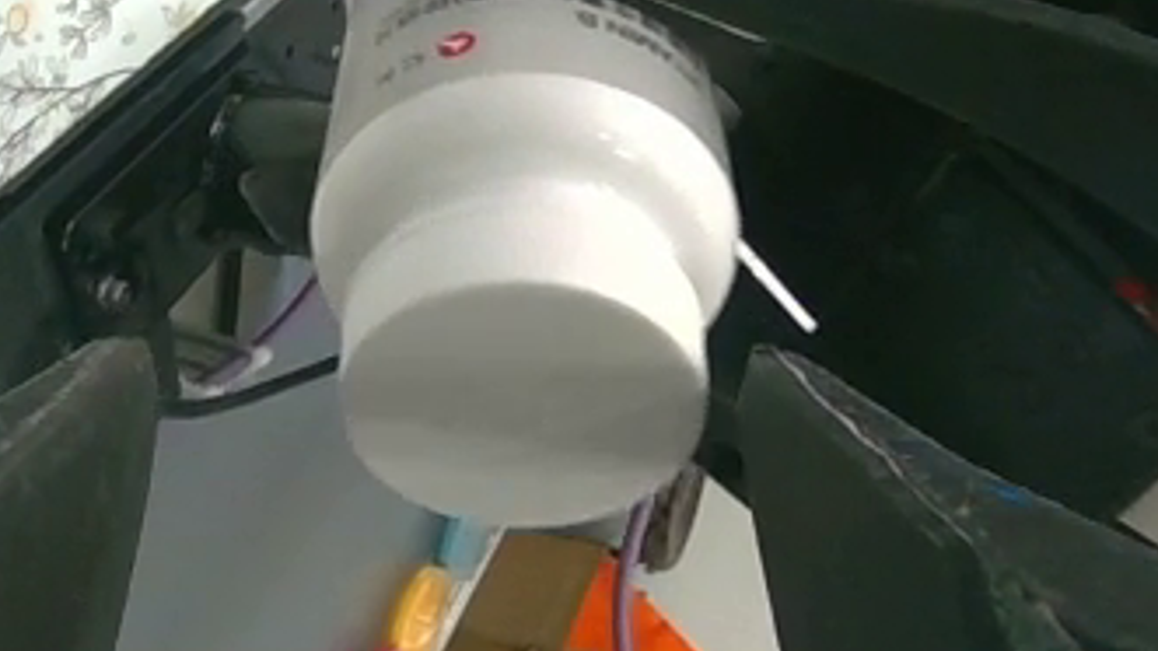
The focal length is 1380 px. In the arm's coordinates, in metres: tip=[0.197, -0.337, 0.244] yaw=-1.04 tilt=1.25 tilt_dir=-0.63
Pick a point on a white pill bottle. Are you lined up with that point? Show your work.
White pill bottle: at (530, 225)
Where the gripper would land, going straight down: (446, 378)
Offset right in the image ≈ 0.002 m
Offset up in the image ≈ 0.019 m
Image right, in the arm's axes = (cos(yaw), sin(yaw)) = (cos(-1.04), sin(-1.04)) = (0.506, -0.862)
Image up, in the arm's axes = (-sin(yaw), cos(yaw)) = (0.862, 0.506)
Move = offset right × image right + offset up × image up = 0.002 × (0.506, -0.862) + 0.019 × (0.862, 0.506) = (0.017, 0.008) m
Target = tip + move = (0.197, -0.337) + (0.017, 0.008) = (0.214, -0.329) m
Distance to move = √(0.017² + 0.008²) = 0.019 m
Lined up (within 0.02 m)? 0.019 < 0.02, so yes
